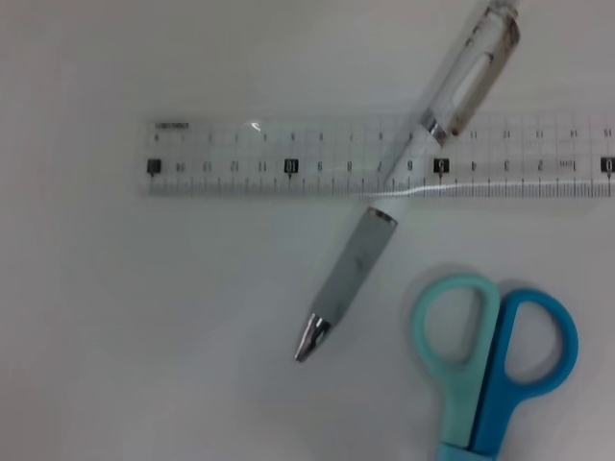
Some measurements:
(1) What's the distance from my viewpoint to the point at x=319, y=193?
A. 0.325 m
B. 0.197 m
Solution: B.
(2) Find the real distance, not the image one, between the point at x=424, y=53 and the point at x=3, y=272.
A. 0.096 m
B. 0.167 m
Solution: B.
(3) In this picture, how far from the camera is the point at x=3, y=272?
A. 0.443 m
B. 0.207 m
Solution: B.
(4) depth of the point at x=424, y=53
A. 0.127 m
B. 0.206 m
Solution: B.
